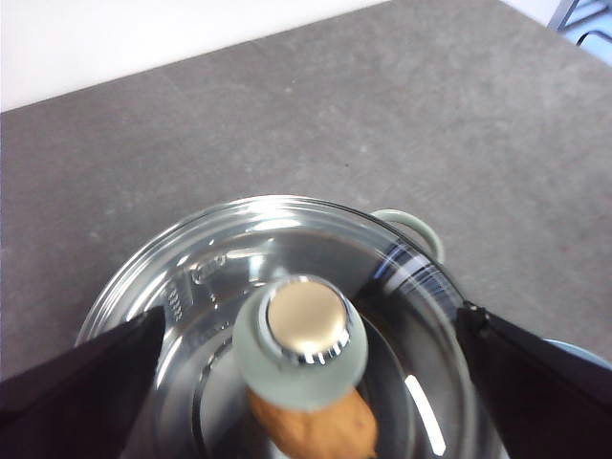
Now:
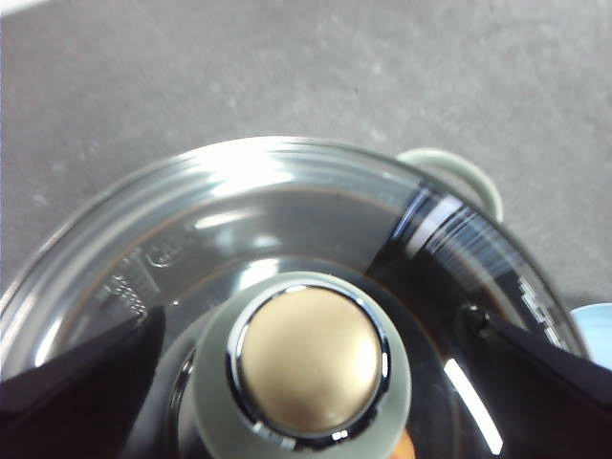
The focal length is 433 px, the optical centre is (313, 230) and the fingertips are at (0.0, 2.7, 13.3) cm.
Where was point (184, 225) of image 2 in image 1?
[219, 253]
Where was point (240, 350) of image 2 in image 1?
[268, 310]
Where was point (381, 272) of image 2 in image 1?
[362, 303]
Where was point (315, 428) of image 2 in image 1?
[307, 350]
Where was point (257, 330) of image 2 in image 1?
[278, 300]
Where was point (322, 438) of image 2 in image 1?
[313, 359]
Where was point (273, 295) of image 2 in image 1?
[287, 283]
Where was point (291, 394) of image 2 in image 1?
[296, 334]
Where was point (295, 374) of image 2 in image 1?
[298, 324]
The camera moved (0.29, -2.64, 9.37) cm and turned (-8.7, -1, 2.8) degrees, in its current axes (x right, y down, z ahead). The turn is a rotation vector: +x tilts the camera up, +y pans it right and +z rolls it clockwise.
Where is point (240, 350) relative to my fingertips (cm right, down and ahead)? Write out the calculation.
In image 1: (268, 310)
Lens distortion: small
Corrected for the turn = (268, 310) rotated by (8.7, 1, -2.8) degrees = (279, 245)
Parallax in y = 245 - 350 = -105 px
Pixels from centre = 245 - 230 = 15 px
Depth = (focal length × move down - pixels from centre × move ahead) / parallax = (433 × (-2.64) - 15 × 9.37) / (-105) = (-1143.12 - 140.55) / (-105) = -1283.67 / (-105) = 12.2 cm
Right of the camera = (x - centre x) × depth / focal length = (240 - 313) × 12.2 / 433 = -2.1 cm
Down from the camera = (y - centre y) × depth / focal length = (350 - 230) × 12.2 / 433 = 3.4 cm
From the fingertips = (right, down, depth) - fingertips = (-2.1, 3.4, 12.2) - (0.0, 2.7, 13.3) = (-2.1, 0.7, -1.1) cm
Between the fingers? maybe
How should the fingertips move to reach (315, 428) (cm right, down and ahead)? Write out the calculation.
In image 1: (307, 350)
Lens distortion: small
Corrected for the turn = (307, 350) rotated by (8.7, 1, -2.8) degrees = (319, 282)
Parallax in y = 282 - 428 = -146 px
Pixels from centre = 282 - 230 = 52 px
Depth = (focal length × move down - pixels from centre × move ahead) / parallax = (433 × (-2.64) - 52 × 9.37) / (-146) = (-1143.12 - 487.24) / (-146) = -1630.36 / (-146) = 11.2 cm
Right of the camera = (x - centre x) × depth / focal length = (315 - 313) × 11.2 / 433 = 0.1 cm
Down from the camera = (y - centre y) × depth / focal length = (428 - 230) × 11.2 / 433 = 5.1 cm
From the fingertips = (right, down, depth) - fingertips = (0.1, 5.1, 11.2) - (0.0, 2.7, 13.3) = (0.1, 2.4, -2.1) cm
Between the fingers? maybe
